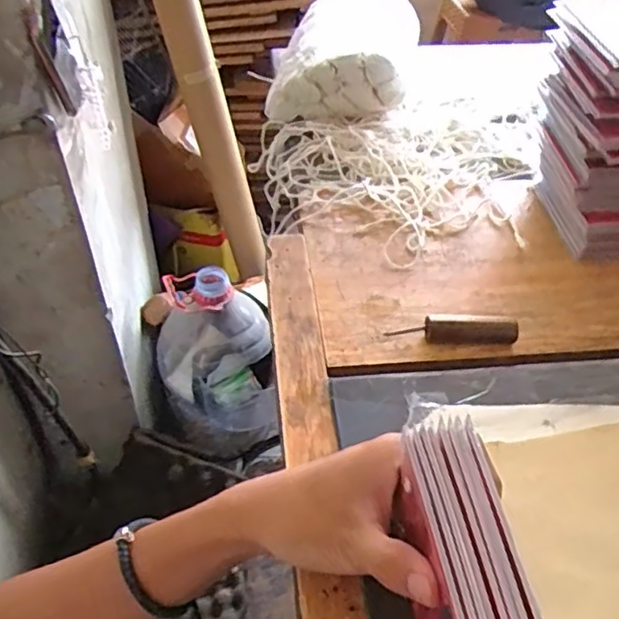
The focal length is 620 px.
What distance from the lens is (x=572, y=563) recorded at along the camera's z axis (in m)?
0.349

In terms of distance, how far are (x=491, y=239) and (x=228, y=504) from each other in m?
0.341

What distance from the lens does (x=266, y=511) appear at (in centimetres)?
32.3

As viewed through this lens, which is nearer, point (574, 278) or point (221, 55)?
point (574, 278)

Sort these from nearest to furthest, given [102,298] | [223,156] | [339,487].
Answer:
[339,487] → [102,298] → [223,156]

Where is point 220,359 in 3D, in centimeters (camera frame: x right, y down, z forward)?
(-17.3, 9.7, 120.8)

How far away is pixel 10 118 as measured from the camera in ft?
2.394

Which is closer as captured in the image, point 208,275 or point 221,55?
point 208,275

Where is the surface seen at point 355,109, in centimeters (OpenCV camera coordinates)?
(5.0, -21.9, 67.3)

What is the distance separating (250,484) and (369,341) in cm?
15.8

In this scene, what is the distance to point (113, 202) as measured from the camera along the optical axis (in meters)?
1.031

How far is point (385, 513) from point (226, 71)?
1.423 meters

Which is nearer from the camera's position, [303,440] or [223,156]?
[303,440]

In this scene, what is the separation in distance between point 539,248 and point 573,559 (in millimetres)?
281

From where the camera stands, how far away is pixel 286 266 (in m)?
0.513

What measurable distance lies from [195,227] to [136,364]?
423 mm

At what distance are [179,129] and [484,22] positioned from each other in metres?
1.289

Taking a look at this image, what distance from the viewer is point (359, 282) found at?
50.9cm

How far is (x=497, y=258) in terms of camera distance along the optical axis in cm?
53.1

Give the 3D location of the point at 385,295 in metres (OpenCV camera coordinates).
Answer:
(0.061, -0.011, 0.492)

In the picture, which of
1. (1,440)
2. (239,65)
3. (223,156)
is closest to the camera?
(1,440)

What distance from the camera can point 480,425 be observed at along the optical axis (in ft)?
1.338

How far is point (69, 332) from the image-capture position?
103.1cm
